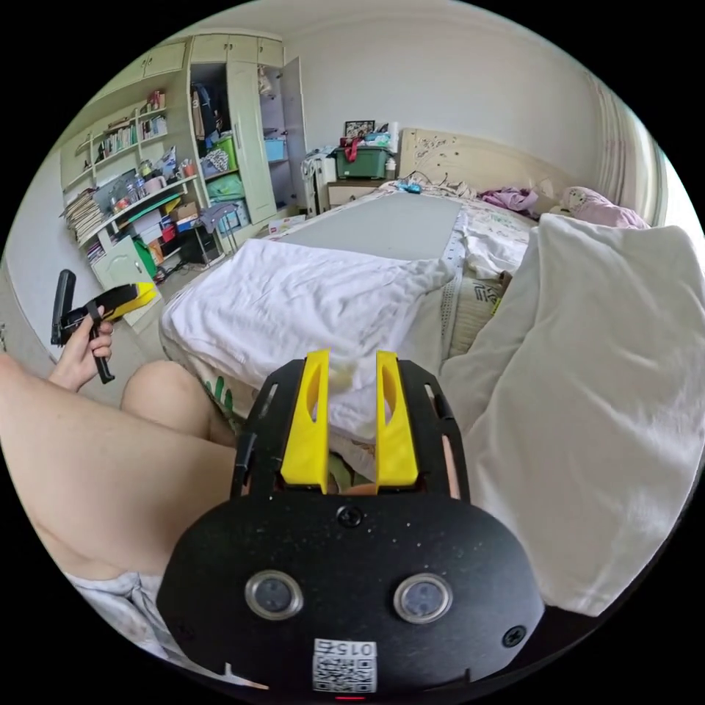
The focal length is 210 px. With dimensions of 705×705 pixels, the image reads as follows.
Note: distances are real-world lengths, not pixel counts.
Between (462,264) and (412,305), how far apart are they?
238 millimetres

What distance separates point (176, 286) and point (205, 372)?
194.5 centimetres

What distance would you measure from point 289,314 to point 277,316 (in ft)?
0.061

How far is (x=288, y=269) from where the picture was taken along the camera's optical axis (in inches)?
15.30

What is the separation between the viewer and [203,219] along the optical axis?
110.9 cm

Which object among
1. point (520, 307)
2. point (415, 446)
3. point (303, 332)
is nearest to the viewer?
point (415, 446)

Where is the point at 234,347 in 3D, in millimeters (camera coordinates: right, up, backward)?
(-164, 15, -268)

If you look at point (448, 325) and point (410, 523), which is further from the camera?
point (448, 325)

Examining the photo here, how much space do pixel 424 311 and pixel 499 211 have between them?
1.635 meters

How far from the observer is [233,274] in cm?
39.7

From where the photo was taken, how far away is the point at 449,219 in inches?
25.32

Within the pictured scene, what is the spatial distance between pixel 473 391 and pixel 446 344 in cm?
9.3

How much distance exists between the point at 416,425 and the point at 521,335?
0.178 m

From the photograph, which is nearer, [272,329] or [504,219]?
[272,329]

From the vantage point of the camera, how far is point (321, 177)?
60.13 inches

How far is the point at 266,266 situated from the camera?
40.5 cm

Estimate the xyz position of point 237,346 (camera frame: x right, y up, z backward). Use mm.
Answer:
(-159, 16, -268)

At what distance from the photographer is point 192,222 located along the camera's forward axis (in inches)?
50.94

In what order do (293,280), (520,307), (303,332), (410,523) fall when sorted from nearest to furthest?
(410,523), (520,307), (303,332), (293,280)

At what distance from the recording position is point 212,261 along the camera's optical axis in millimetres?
1603

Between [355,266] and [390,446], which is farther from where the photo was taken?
[355,266]

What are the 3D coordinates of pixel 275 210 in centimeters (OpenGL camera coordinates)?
(-90.4, 176.5, -203.3)

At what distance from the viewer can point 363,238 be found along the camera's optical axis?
49.9cm
